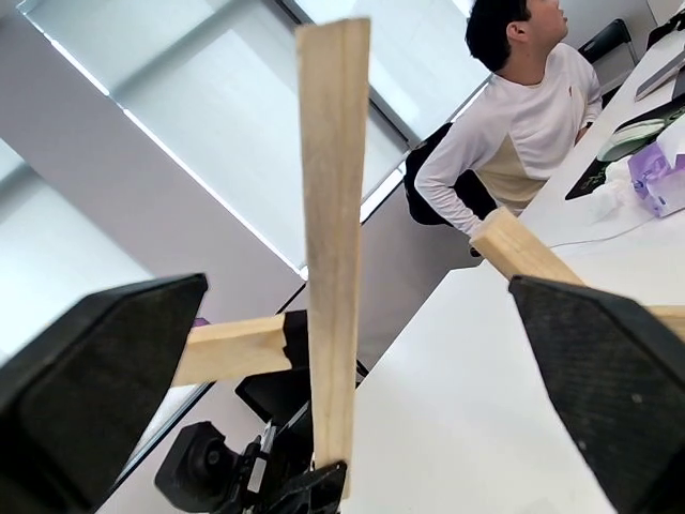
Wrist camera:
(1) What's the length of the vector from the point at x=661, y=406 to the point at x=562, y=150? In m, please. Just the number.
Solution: 1.089
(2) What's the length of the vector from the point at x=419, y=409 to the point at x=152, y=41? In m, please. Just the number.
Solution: 2.187
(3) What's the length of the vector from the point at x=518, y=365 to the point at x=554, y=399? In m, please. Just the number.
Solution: 0.439
